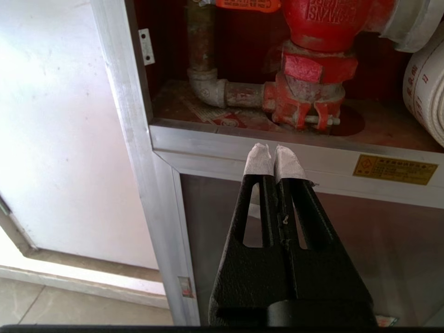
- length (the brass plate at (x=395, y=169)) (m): 0.094
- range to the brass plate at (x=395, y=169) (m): 0.371
